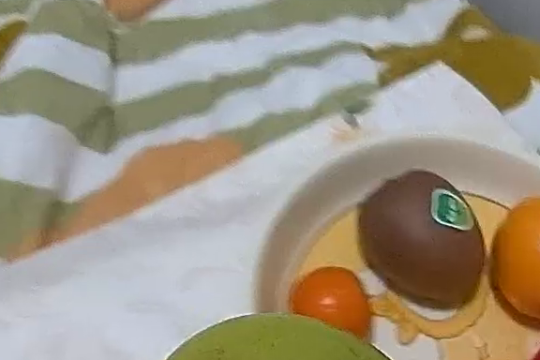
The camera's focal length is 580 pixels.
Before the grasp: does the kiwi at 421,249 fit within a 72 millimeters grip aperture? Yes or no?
yes
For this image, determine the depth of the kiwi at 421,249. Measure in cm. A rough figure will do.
24 centimeters
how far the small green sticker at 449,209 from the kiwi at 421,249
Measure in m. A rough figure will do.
0.02 meters
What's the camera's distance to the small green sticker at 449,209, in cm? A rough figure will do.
25 centimeters
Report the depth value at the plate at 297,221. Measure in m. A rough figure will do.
0.27 meters
